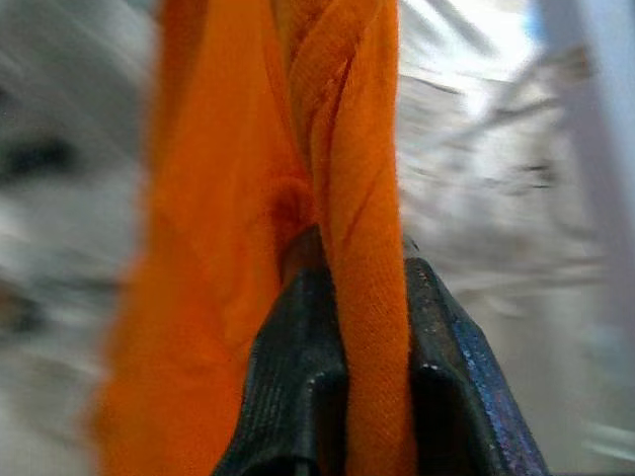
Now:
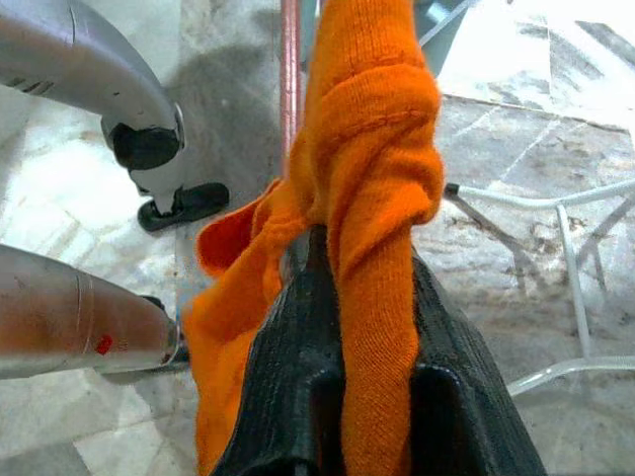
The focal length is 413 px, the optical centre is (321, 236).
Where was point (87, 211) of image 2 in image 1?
out of view
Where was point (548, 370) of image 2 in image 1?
hidden
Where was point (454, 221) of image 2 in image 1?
hidden
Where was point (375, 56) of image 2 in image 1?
out of view
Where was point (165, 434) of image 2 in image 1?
[38, 406]
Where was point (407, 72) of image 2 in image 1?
moved
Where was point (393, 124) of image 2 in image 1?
moved
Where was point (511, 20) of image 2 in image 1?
out of view
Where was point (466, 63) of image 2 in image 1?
hidden
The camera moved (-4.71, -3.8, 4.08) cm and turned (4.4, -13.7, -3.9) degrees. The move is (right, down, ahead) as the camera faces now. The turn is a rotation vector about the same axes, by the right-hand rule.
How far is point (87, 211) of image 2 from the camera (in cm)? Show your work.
In image 1: out of view, so can't triangulate
Depth ≈ 85.0 cm
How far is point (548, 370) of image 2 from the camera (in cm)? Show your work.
In image 1: hidden, so can't triangulate
Depth ≈ 85.2 cm
